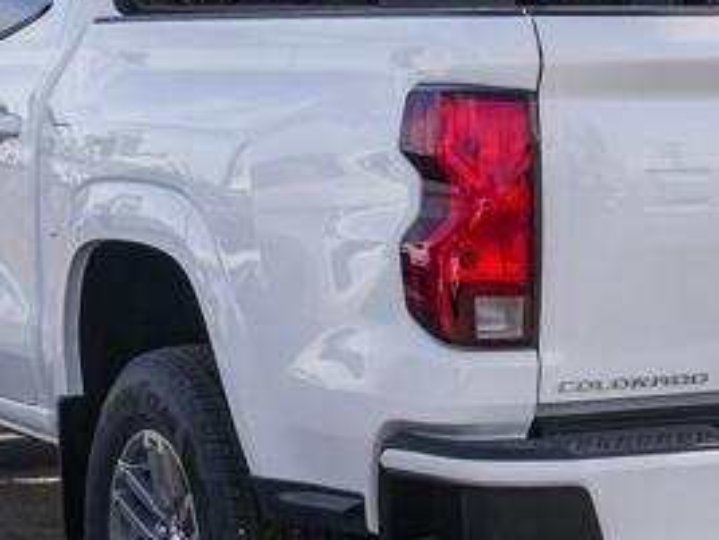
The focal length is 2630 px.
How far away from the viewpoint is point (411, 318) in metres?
4.79

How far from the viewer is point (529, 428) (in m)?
4.77

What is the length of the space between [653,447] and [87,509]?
1649 millimetres

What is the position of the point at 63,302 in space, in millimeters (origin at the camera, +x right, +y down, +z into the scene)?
(-680, 74, 6097)

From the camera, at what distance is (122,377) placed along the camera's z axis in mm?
5750

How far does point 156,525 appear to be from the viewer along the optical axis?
18.7 feet

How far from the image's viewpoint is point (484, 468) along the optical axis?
15.3ft

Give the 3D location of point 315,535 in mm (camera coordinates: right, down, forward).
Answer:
(-89, 536, 5319)

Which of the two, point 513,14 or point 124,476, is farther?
point 124,476

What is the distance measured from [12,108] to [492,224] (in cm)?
198

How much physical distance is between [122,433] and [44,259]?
62 cm

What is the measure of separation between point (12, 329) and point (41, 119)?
0.57 metres

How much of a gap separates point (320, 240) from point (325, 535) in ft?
2.28

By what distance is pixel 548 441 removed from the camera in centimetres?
474

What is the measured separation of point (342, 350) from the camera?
4.93 m

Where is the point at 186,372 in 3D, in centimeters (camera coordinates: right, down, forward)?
(-36, 21, 552)

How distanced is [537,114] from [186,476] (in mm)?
1238

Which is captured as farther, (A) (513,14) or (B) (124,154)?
(B) (124,154)

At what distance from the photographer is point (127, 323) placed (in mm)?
6163

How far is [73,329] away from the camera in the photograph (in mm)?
6126
